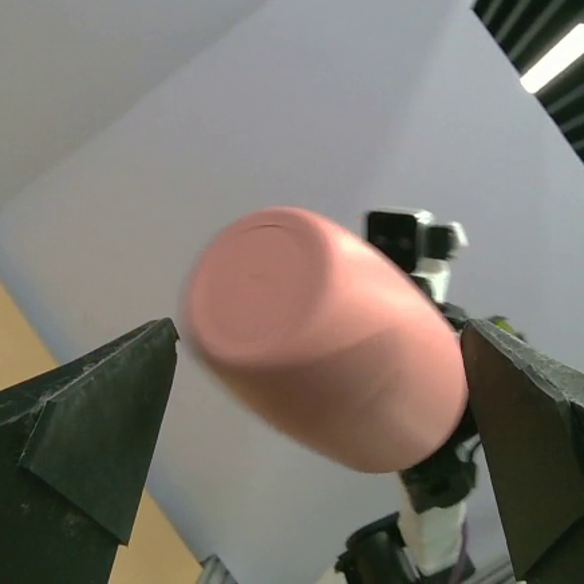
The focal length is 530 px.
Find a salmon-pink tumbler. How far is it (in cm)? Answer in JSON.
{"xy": [303, 319], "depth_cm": 14.2}
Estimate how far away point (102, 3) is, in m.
0.67
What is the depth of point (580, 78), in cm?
304.2
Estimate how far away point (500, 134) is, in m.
0.87
